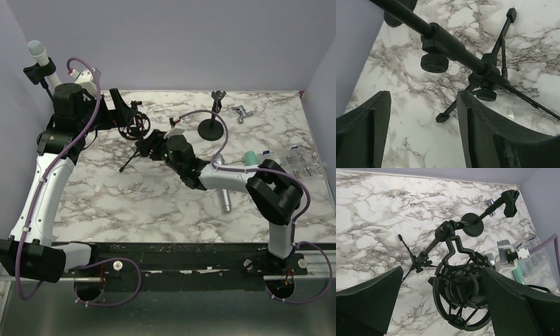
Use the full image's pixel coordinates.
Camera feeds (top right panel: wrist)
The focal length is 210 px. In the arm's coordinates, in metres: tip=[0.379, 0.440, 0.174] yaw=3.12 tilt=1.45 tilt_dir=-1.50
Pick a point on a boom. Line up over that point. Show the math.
Boom: pixel (446, 44)
Where the gripper would land: (505, 134)
Error right in the image ~ 0.019 m (as if seen from straight overhead; perspective puts the point's pixel left of the landing spot)
Error up in the image ~ 0.040 m
Image right, in the arm's axes = (cos(yaw), sin(yaw)) = (cos(3.12), sin(3.12)) = (-1.000, 0.022)
Image up, in the arm's axes = (-sin(yaw), cos(yaw)) = (-0.022, -1.000)
Move = error right * image right + error up * image up = 0.019 * (-1.000, 0.022) + 0.040 * (-0.022, -1.000) = (-0.020, -0.040) m
New position = tip + move = (0.379, 0.440) + (-0.020, -0.040) = (0.359, 0.400) m
Length of the move = sqrt((-0.020)**2 + (-0.040)**2) = 0.045 m
Lined up already (within 0.02 m)? 0.045 >= 0.02, so no
